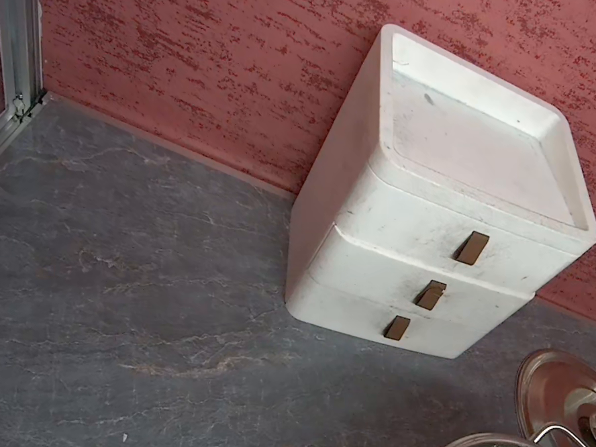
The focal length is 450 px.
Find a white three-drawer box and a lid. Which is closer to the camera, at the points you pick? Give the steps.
White three-drawer box: at (441, 213), depth ≈ 43.7 cm
Lid: at (575, 412), depth ≈ 67.5 cm
Comparison: 43.7 < 67.5
Answer: white three-drawer box
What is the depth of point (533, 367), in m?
0.702
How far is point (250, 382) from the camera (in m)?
0.495
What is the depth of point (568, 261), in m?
0.497
